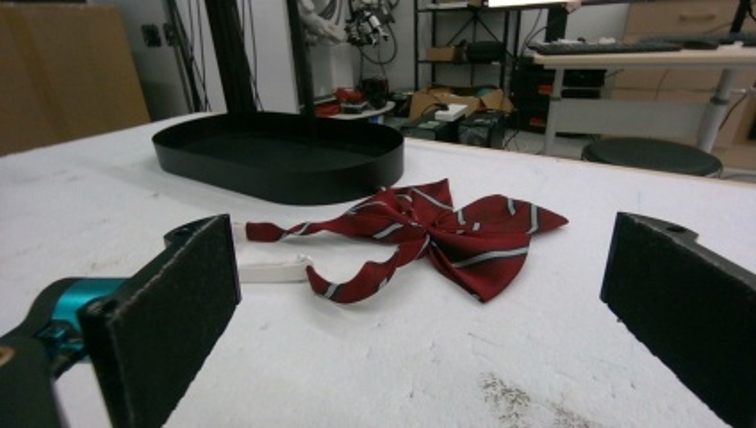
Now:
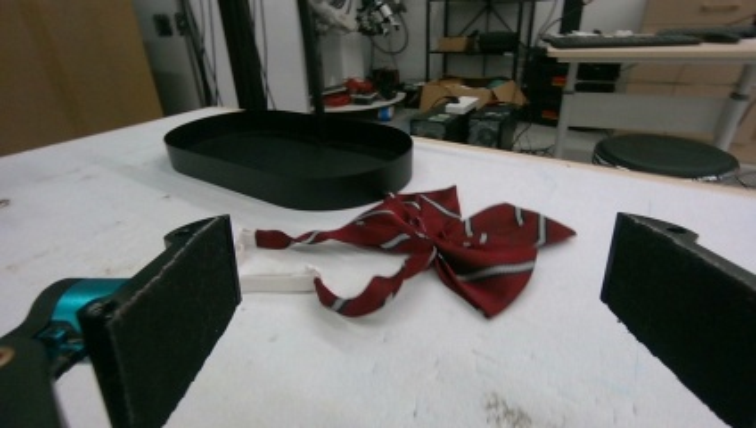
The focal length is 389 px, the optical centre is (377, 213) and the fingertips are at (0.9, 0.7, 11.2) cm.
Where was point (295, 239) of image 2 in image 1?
[287, 231]
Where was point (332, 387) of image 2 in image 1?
[326, 372]
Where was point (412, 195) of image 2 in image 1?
[404, 188]
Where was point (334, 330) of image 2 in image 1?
[327, 317]
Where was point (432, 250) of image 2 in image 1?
[425, 238]
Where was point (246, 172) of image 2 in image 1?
[237, 168]
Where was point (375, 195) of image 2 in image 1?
[367, 190]
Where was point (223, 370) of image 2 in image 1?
[214, 357]
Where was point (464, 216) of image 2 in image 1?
[456, 207]
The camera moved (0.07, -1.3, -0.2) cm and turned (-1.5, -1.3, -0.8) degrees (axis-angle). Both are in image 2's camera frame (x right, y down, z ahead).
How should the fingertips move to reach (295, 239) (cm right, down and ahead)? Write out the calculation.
Same point in image 1: (287, 231)
Lens distortion: small
Without the rotation = (287, 231) rotated by (1.5, 1.3, 0.8) degrees = (296, 220)
Parallax in y = 220 - 239 = -19 px
Pixels from centre = 220 - 213 = 7 px
Depth = (focal length * move down - pixels from centre * move ahead) / parallax = (389 * (-1.3) - 7 * (-0.2)) / (-19) = (-505.7 - (-1.4)) / (-19) = -504.3 / (-19) = 26.5 cm
Right of the camera = (x - centre x) * depth / focal length = (295 - 377) * 26.5 / 389 = -5.6 cm
Down from the camera = (y - centre y) * depth / focal length = (239 - 213) * 26.5 / 389 = 1.8 cm
Offset = (right, down, depth) - fingertips = (-5.6, 1.8, 26.5) - (0.9, 0.7, 11.2) = (-6.5, 1.1, 15.3) cm
Is that point where the fingertips would close? no
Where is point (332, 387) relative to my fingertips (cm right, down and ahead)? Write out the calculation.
Same point in image 1: (326, 372)
Lens distortion: small
Without the rotation = (326, 372) rotated by (1.5, 1.3, 0.8) degrees = (333, 359)
Parallax in y = 359 - 387 = -28 px
Pixels from centre = 359 - 213 = 146 px
Depth = (focal length * move down - pixels from centre * move ahead) / parallax = (389 * (-1.3) - 146 * (-0.2)) / (-28) = (-505.7 - (-29.2)) / (-28) = -476.5 / (-28) = 17.0 cm
Right of the camera = (x - centre x) * depth / focal length = (332 - 377) * 17.0 / 389 = -2.0 cm
Down from the camera = (y - centre y) * depth / focal length = (387 - 213) * 17.0 / 389 = 7.6 cm
Offset = (right, down, depth) - fingertips = (-2.0, 7.6, 17.0) - (0.9, 0.7, 11.2) = (-2.9, 6.9, 5.8) cm
Is that point where the fingertips would close? no
